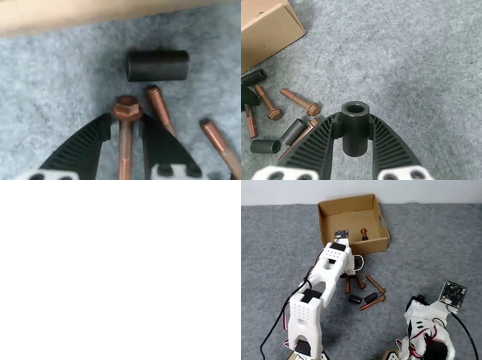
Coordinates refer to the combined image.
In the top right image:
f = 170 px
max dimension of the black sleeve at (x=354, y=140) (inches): 1.7
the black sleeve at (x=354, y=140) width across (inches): 0.8
